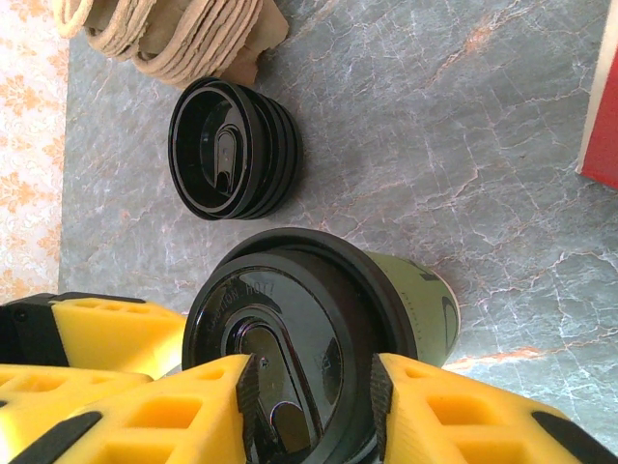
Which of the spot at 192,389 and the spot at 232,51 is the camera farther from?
The spot at 232,51
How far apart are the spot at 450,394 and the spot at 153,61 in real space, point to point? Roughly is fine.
About 25 cm
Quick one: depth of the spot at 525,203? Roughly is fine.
About 19 cm
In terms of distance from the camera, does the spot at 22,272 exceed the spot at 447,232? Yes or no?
Yes
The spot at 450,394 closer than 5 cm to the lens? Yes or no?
No
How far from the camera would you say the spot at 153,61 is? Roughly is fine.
About 23 cm
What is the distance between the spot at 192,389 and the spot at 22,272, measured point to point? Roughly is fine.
About 63 cm
